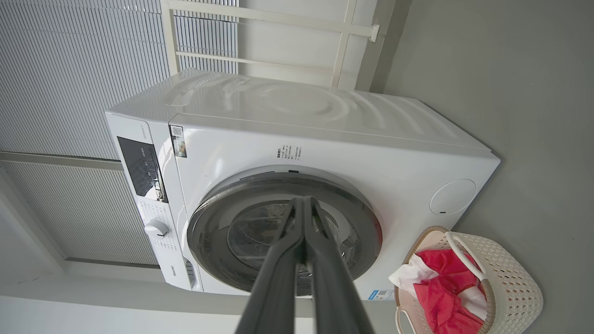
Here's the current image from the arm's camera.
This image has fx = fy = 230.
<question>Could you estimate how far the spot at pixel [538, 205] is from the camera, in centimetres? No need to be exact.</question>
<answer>Roughly 42 cm</answer>
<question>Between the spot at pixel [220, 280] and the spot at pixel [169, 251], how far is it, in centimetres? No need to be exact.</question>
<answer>Roughly 16 cm</answer>
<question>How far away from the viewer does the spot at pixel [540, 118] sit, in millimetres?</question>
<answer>Roughly 429 mm</answer>
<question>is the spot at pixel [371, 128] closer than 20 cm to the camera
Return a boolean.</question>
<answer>False</answer>
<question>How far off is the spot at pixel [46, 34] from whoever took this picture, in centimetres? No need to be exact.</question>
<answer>Roughly 99 cm</answer>
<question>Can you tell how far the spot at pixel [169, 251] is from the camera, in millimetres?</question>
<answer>Roughly 630 mm</answer>
